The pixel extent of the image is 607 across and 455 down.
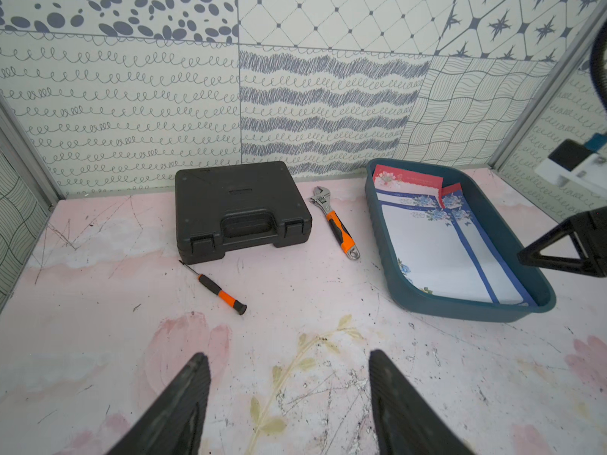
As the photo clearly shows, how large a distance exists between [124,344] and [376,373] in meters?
0.37

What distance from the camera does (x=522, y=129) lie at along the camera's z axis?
2.534ft

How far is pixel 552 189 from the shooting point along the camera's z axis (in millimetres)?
743

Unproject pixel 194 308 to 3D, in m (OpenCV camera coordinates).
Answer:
(-0.164, 0.113, 0.377)

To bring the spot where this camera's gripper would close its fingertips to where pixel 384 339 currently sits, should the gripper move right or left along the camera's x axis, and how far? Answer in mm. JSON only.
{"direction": "right", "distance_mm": 125}

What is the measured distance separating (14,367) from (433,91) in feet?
2.83

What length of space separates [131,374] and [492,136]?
998mm

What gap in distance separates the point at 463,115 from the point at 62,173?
0.94 m

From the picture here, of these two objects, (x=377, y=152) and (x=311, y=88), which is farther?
(x=377, y=152)

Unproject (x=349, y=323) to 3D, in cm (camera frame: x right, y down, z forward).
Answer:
(6.9, 13.7, 40.1)

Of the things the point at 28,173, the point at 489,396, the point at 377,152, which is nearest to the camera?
the point at 489,396

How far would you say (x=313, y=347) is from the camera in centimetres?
36.8

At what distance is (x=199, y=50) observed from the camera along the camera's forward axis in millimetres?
416

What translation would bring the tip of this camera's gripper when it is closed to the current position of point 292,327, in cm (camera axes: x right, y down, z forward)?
(-1.2, 9.0, 28.5)

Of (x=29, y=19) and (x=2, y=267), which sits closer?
(x=29, y=19)

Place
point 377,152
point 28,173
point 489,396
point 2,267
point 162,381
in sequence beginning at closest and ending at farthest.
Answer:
point 162,381
point 489,396
point 2,267
point 28,173
point 377,152

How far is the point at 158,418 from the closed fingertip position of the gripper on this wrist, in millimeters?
45

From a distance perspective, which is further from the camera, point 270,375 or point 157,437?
point 270,375

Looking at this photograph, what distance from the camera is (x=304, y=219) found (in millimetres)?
448

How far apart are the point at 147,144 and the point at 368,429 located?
57.2cm

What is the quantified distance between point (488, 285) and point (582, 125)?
53.5 cm

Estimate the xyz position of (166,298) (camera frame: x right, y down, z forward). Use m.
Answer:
(-0.210, 0.100, 0.380)

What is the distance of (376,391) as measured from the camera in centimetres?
9.1

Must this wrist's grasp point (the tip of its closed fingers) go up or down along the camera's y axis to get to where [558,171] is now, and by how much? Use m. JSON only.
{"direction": "up", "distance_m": 0.110}

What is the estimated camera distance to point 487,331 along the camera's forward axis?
42.5 centimetres

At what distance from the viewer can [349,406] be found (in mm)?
327

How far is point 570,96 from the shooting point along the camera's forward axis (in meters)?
0.68
